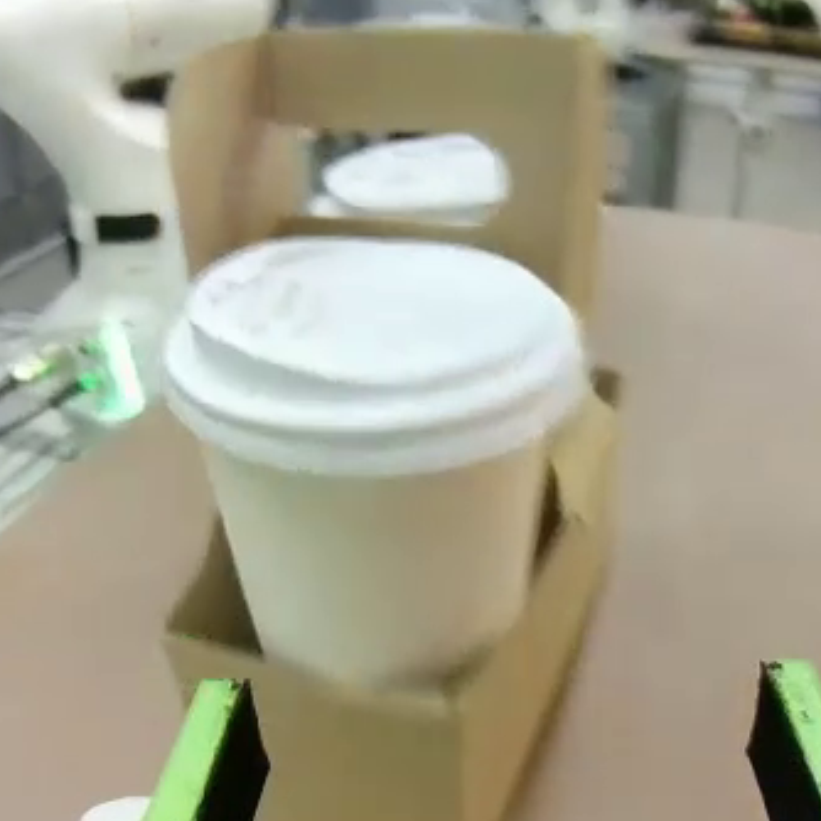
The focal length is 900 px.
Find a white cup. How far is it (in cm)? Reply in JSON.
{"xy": [374, 392], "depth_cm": 15.6}
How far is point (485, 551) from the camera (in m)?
0.191
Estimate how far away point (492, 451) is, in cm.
16.5
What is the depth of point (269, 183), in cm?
22.7
